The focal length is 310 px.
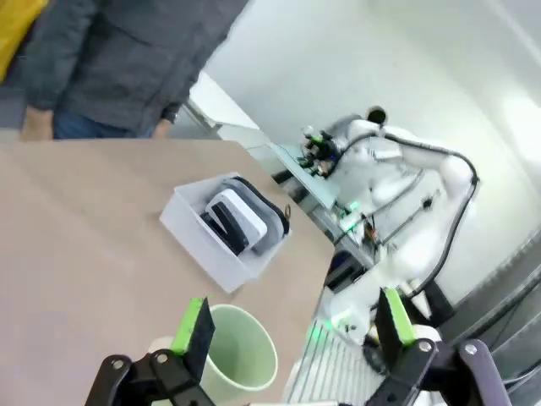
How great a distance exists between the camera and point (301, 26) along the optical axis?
2.739 meters

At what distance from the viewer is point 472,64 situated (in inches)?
84.80

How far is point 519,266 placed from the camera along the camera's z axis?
108.94 inches

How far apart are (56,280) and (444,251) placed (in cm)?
94.5

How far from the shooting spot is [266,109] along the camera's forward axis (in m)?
3.464

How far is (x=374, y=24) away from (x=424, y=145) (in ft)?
9.006

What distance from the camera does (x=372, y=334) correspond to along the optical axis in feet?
3.479

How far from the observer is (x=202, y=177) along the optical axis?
30.78 inches

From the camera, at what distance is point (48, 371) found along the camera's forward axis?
0.741 ft

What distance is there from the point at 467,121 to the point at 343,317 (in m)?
2.865

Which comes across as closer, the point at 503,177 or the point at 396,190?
the point at 396,190

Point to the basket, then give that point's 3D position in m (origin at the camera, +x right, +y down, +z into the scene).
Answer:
[199, 249], at (-0.128, 0.074, 0.533)

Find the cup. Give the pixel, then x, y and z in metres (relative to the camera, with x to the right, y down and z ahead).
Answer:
[241,359], at (-0.031, 0.160, 0.295)

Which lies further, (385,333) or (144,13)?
(144,13)

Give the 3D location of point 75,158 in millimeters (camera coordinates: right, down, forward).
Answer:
(-354, -89, 473)

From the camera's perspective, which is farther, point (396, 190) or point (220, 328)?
point (396, 190)

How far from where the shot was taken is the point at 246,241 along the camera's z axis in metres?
0.652

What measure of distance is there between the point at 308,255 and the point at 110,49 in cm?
76.7

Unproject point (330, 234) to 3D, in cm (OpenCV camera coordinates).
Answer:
(39.7, 18.0, 202.3)
